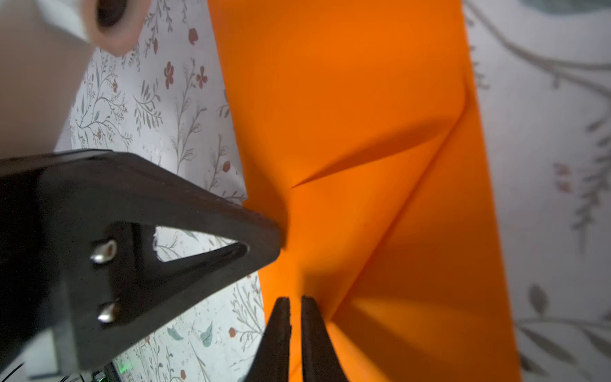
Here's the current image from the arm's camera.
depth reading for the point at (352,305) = 9.0 centimetres
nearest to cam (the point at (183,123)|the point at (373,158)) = The point at (373,158)
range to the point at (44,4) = 5.9 centimetres
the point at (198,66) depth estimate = 13.8 centimetres
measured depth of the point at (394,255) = 8.0 centimetres
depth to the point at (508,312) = 6.6 centimetres
